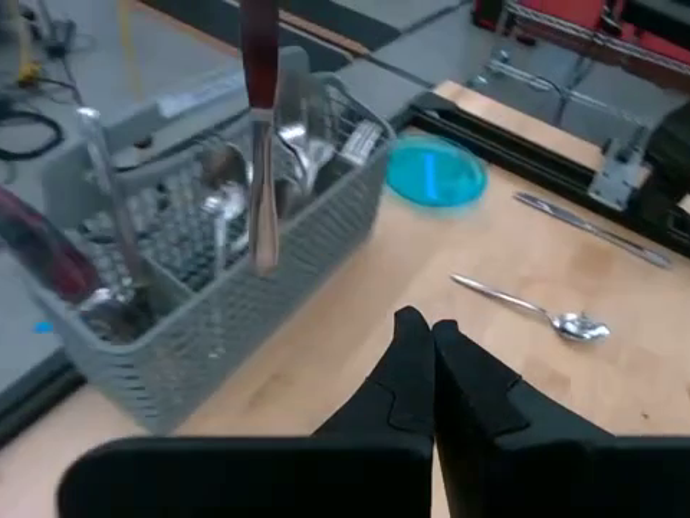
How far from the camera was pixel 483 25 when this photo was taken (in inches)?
121.61

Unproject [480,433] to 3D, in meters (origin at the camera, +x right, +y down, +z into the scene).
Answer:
(0.019, 0.025, 0.064)

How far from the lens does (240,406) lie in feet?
1.279

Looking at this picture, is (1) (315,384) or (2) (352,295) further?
(2) (352,295)

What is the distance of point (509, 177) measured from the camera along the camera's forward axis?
2.129 ft

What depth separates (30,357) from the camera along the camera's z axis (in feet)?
4.243

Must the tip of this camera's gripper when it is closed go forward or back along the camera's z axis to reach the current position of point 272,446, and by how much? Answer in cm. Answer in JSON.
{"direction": "back", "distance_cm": 7.2}

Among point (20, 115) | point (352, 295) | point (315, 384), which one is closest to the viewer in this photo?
point (315, 384)

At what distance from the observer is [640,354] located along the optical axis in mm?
461

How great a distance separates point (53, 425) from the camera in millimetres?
369

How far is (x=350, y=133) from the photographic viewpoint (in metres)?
0.451

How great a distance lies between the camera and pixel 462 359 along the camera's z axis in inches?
3.26

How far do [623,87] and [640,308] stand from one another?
2674 mm

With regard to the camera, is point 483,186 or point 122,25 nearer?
point 483,186

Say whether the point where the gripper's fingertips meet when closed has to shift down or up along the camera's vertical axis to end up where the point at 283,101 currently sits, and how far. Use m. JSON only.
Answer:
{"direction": "up", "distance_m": 0.152}

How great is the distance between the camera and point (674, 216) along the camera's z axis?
1.946 ft

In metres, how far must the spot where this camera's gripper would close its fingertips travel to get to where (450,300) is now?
0.392

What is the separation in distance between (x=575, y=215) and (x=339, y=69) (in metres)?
2.151

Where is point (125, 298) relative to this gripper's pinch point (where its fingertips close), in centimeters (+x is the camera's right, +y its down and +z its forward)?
(-15.9, 0.5, 20.2)

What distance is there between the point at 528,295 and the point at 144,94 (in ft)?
6.981

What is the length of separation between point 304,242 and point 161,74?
2244 mm

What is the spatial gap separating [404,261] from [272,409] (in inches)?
8.58

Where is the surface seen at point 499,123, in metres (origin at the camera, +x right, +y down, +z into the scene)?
(0.253, -0.223, 0.743)

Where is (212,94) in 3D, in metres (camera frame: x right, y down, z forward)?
(-0.093, -0.117, 0.342)

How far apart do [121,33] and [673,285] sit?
109.48 inches

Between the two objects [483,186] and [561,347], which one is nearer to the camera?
[561,347]

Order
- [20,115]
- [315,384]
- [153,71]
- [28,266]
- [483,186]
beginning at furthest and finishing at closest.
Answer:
[153,71] → [20,115] → [483,186] → [315,384] → [28,266]
